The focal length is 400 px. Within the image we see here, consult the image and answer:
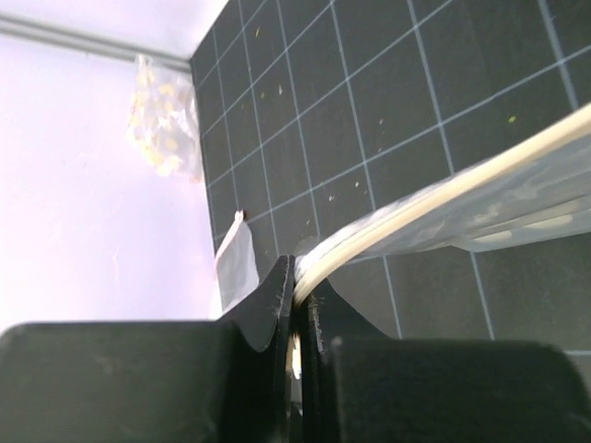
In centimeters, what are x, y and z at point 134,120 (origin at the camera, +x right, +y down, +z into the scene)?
(-29.5, -18.4, 72.8)

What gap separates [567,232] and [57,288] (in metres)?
0.713

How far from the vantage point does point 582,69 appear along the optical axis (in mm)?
281

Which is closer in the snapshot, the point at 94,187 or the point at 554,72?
the point at 554,72

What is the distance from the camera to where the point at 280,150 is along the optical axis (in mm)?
592

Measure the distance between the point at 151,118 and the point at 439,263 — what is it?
60.1 centimetres

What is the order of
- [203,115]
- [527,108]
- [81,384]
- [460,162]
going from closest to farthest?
[81,384] → [527,108] → [460,162] → [203,115]

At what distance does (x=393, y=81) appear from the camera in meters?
0.420

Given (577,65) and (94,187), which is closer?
(577,65)

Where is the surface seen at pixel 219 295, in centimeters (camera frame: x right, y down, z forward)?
(-14.8, 14.4, 77.2)

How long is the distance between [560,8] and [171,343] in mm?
371

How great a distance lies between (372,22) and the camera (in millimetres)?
441

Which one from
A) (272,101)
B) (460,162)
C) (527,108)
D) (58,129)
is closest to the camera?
(527,108)

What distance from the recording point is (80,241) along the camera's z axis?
2.293ft

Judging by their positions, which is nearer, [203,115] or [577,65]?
[577,65]

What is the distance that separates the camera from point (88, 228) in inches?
27.98

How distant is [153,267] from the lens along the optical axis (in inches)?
29.87

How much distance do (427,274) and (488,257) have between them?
66 mm

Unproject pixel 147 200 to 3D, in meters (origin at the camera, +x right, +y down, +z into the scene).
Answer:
(-0.290, -0.041, 0.782)

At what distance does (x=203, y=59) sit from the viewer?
2.634 ft

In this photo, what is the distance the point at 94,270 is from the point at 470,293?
0.617 m

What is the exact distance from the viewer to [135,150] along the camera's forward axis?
2.595ft

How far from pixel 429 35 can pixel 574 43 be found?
13.4 cm
